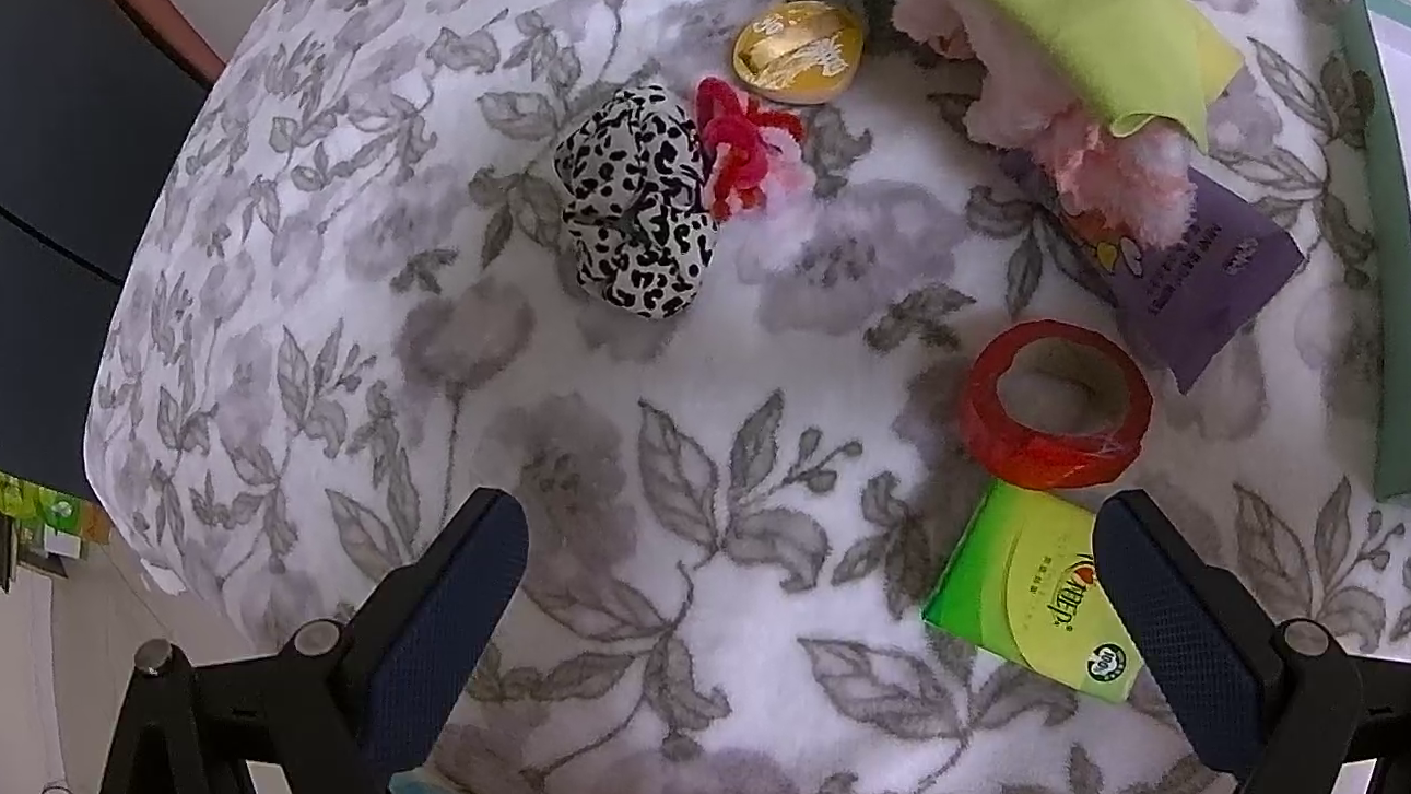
If the green tissue packet near (1034, 608) and the black-and-white spotted fabric scrunchie traded places, would the green tissue packet near (1034, 608) then be on the right or left of the black-and-white spotted fabric scrunchie in the photo? -> Left
Which direction, right or left, in the image should the black-and-white spotted fabric scrunchie be carried to place it onto the red tape roll? -> Right
